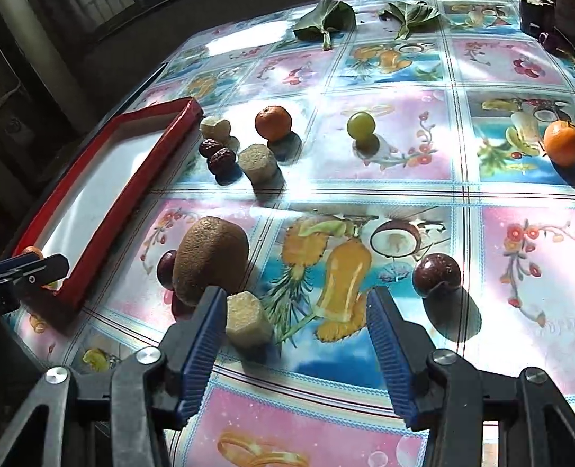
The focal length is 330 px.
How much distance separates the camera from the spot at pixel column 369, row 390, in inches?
Roughly 6.0 inches

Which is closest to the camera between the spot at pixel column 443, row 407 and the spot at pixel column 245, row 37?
The spot at pixel column 443, row 407

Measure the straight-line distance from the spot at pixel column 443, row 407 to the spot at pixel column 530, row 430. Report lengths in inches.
Roughly 0.8 inches

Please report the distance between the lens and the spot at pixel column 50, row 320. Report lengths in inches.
Roughly 10.5 inches

